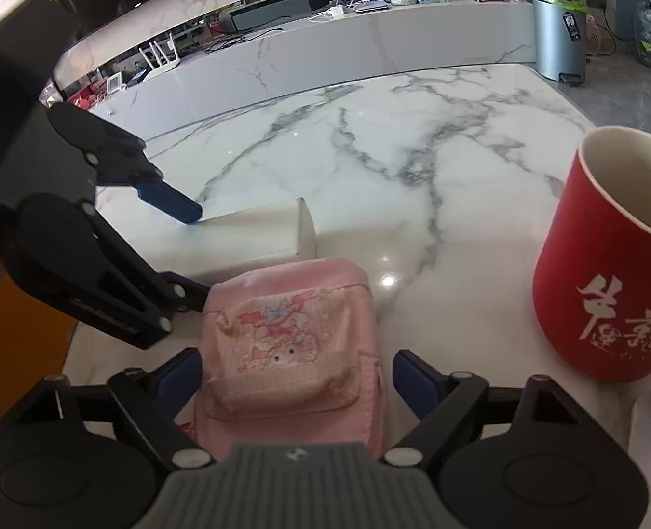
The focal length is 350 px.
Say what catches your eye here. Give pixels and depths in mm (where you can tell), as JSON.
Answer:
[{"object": "pink pouch", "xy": [290, 343], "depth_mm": 149}, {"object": "red cup", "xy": [613, 270]}]

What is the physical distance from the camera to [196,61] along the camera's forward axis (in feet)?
4.614

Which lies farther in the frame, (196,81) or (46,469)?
(196,81)

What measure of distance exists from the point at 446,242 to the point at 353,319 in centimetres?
10.2

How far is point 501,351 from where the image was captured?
6.57 inches

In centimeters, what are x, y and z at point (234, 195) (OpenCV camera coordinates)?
(-8.3, -6.3, 31.9)

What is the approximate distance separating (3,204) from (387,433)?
7.47 inches

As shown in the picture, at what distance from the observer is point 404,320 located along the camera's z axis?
0.194 metres

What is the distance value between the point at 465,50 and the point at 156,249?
1.665m

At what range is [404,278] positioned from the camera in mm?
213

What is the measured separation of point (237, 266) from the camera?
0.687 ft

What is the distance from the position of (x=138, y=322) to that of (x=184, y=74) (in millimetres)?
1702

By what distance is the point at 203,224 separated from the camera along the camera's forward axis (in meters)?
0.245

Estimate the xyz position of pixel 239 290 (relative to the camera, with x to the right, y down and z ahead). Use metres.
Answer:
(-0.043, 0.013, 0.178)

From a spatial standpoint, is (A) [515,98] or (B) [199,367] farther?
(A) [515,98]

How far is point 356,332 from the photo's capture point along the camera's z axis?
0.151 metres

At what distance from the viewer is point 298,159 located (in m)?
0.332

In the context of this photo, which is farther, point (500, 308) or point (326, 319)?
point (500, 308)
